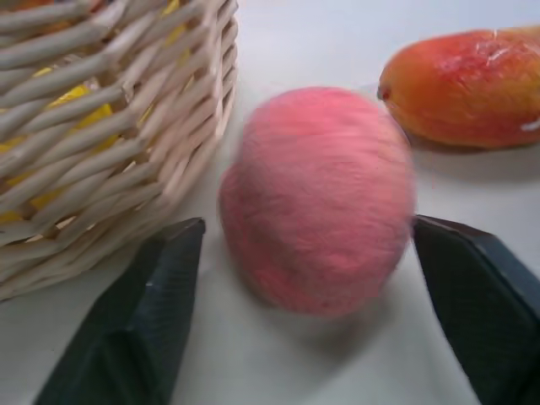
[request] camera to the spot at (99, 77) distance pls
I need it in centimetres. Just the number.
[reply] 8
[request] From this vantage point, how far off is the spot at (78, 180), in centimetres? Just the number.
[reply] 9
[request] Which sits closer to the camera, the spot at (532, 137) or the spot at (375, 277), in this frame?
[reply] spot at (375, 277)
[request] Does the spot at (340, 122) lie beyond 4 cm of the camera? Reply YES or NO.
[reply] YES
